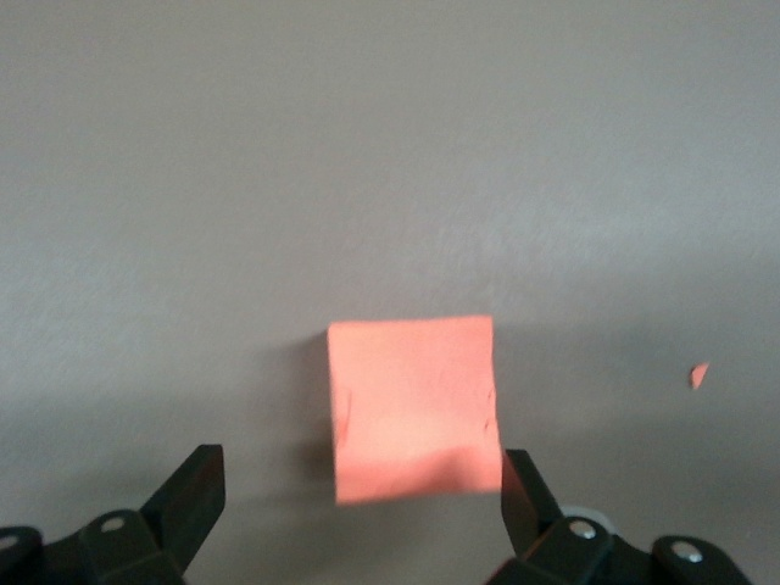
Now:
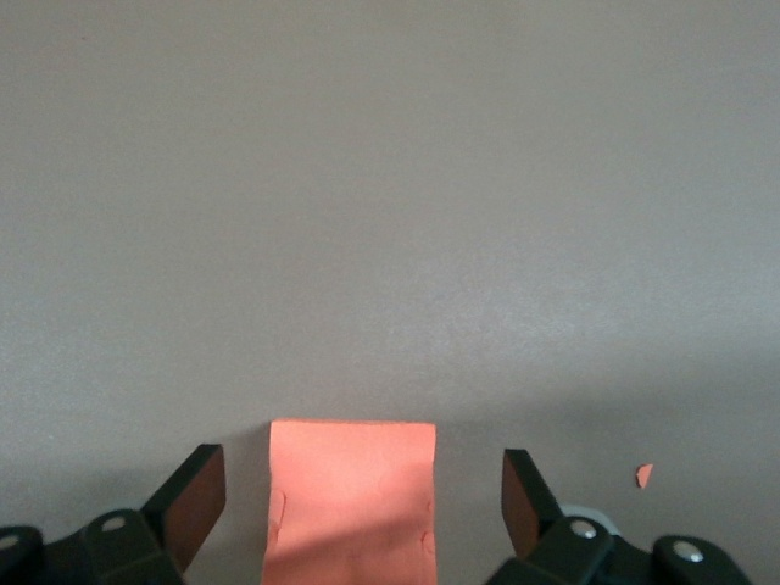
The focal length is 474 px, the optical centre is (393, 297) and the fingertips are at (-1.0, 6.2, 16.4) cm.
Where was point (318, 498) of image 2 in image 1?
[382, 393]
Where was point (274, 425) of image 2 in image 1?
[331, 326]
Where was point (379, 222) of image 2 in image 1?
[426, 121]
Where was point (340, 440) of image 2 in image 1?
[400, 334]
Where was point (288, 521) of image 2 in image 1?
[355, 416]
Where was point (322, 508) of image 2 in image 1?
[387, 403]
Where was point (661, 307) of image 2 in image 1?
[726, 204]
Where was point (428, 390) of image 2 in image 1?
[480, 292]
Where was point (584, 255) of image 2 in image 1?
[644, 150]
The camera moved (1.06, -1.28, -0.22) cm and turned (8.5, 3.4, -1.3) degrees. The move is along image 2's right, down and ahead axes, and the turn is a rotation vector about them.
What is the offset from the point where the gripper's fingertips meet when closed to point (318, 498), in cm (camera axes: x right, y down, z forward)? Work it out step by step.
Match in image 1: (382, 393)
Lens distortion: small
With the camera's turn undone = (382, 393) rotated by (-8.5, -3.4, 1.3) degrees = (350, 469)
Shift in x = 350 - 318 = 32 px
Pixels from centre = 350 - 393 = -43 px
Depth = (focal length * move right - pixels from centre * move ahead) / shift = (474 * 1.06 - (-43) * (-0.22)) / 32 = (502.44 - 9.46) / 32 = 492.98 / 32 = 15.4 cm
Right of the camera = (x - centre x) * depth / focal length = (318 - 393) * 15.4 / 474 = -2.4 cm
Down from the camera = (y - centre y) * depth / focal length = (498 - 297) * 15.4 / 474 = 6.5 cm
From the fingertips = (right, down, depth) - fingertips = (-2.4, 6.5, 15.4) - (-1.0, 6.2, 16.4) = (-1.4, 0.3, -1.0) cm
Between the fingers? yes
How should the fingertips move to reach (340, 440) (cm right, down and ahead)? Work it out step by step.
Match in image 1: (400, 334)
Lens distortion: small
With the camera's turn undone = (400, 334) rotated by (-8.5, -3.4, 1.3) degrees = (370, 406)
Shift in y = 406 - 440 = -34 px
Pixels from centre = 406 - 297 = 109 px
Depth = (focal length * move down - pixels from centre * move ahead) / shift = (474 * (-1.28) - 109 * (-0.22)) / (-34) = (-606.72 - (-23.98)) / (-34) = -582.74 / (-34) = 17.1 cm
Right of the camera = (x - centre x) * depth / focal length = (340 - 393) * 17.1 / 474 = -1.9 cm
Down from the camera = (y - centre y) * depth / focal length = (440 - 297) * 17.1 / 474 = 5.2 cm
From the fingertips = (right, down, depth) - fingertips = (-1.9, 5.2, 17.1) - (-1.0, 6.2, 16.4) = (-0.9, -1.0, 0.7) cm
Between the fingers? maybe
